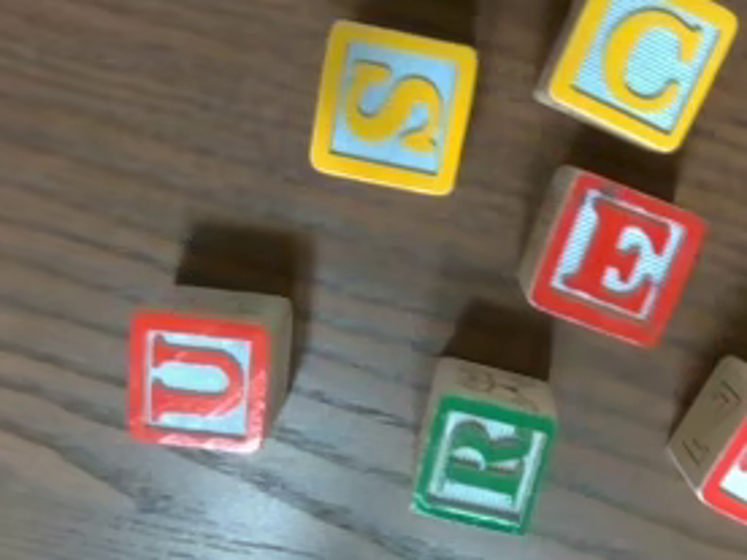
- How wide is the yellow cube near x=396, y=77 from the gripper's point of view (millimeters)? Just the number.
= 30
